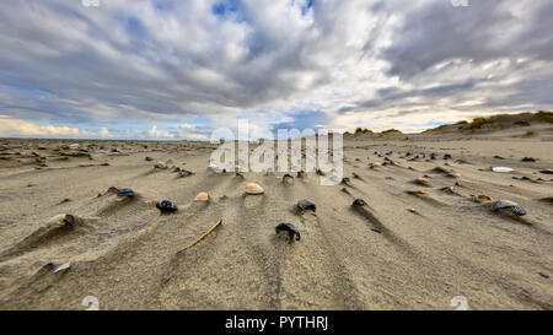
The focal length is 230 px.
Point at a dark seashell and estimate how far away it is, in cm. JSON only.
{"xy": [510, 206], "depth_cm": 41.4}
